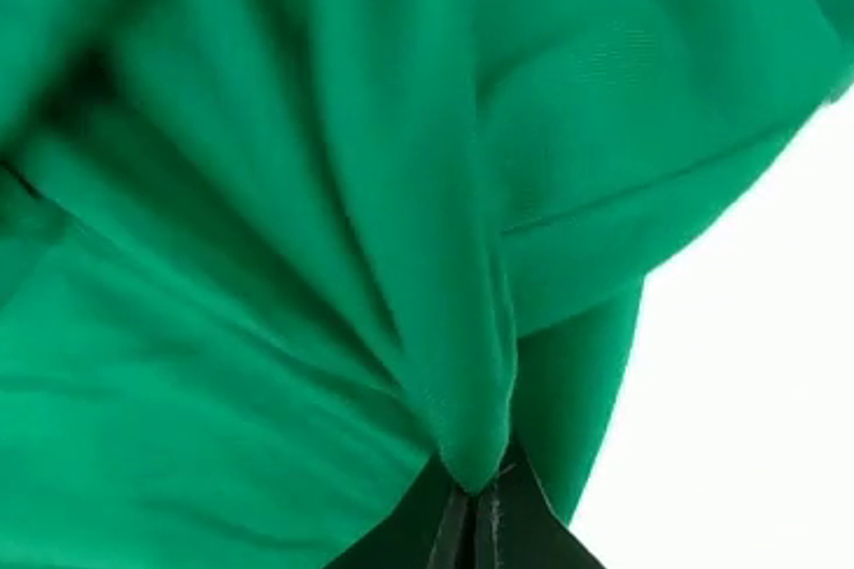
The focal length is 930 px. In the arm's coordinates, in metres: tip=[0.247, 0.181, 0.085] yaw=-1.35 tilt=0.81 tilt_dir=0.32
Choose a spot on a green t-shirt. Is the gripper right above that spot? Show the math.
Green t-shirt: at (246, 129)
Spot straight below the gripper: (525, 399)
Error right in the image ~ -0.044 m
Error up in the image ~ 0.055 m
Image right, in the arm's axes = (cos(yaw), sin(yaw)) = (cos(-1.35), sin(-1.35)) = (0.219, -0.976)
Image up, in the arm's axes = (-sin(yaw), cos(yaw)) = (0.976, 0.219)
Move = error right * image right + error up * image up = -0.044 * (0.219, -0.976) + 0.055 * (0.976, 0.219) = (0.044, 0.055) m
Target = tip + move = (0.247, 0.181) + (0.044, 0.055) = (0.291, 0.236) m
Distance to move = sqrt(0.044**2 + 0.055**2) = 0.070 m
Lined up (within 0.02 m)? 0.070 >= 0.02, so no
